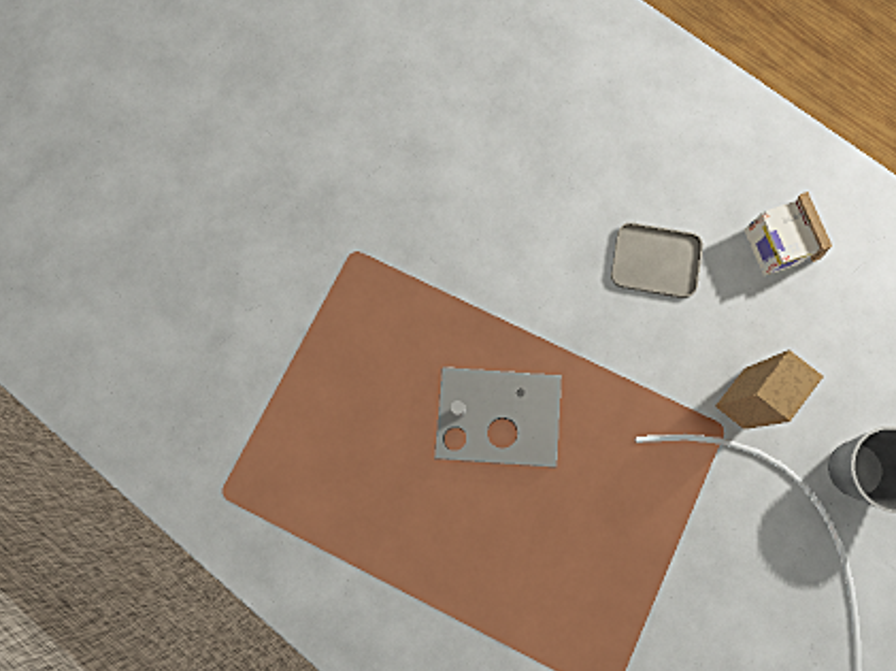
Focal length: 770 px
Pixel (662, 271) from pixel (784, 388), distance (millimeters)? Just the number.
205

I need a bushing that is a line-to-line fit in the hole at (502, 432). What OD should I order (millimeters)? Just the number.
31

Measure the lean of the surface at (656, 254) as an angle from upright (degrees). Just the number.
90

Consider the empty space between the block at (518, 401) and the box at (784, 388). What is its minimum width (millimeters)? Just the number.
167

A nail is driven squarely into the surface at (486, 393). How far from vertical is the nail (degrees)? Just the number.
0

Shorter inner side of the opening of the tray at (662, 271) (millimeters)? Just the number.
70

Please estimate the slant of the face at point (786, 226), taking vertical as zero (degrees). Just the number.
90

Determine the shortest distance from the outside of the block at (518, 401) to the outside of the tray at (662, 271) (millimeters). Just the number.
121

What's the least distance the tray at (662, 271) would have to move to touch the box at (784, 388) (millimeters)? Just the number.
95

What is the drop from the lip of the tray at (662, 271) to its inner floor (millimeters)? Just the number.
8

